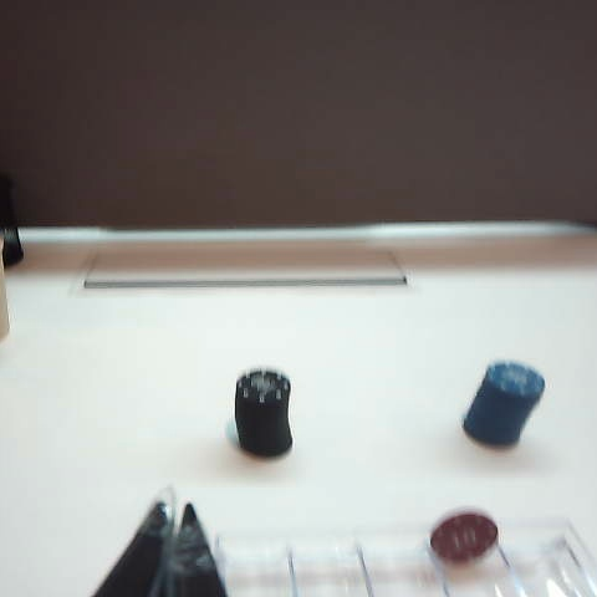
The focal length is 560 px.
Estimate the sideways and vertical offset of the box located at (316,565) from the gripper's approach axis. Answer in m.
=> You'd move 0.059 metres to the right and 0.212 metres down.
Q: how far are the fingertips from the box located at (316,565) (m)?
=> The gap is 0.265 metres.
